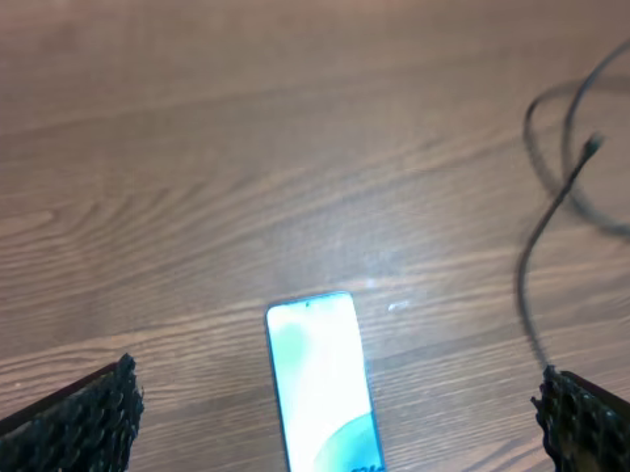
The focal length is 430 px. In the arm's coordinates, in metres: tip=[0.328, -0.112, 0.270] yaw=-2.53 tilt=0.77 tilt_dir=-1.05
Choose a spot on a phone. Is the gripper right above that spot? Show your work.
Phone: at (330, 425)
Going straight down, the gripper lands at: (311, 376)
Gap right in the image ≈ 0.017 m
Gap up in the image ≈ -0.037 m
Image right, in the arm's axes = (cos(yaw), sin(yaw)) = (cos(-2.53), sin(-2.53)) = (-0.819, -0.574)
Image up, in the arm's axes = (-sin(yaw), cos(yaw)) = (0.574, -0.819)
Move = gap right × image right + gap up × image up = 0.017 × (-0.819, -0.574) + (-0.037) × (0.574, -0.819) = (-0.035, 0.021) m
Goal = tip + move = (0.328, -0.112) + (-0.035, 0.021) = (0.293, -0.091) m
Length of the move = √((-0.035)² + 0.021²) = 0.041 m
Lined up (within 0.02 m)? 0.041 ≥ 0.02, so no
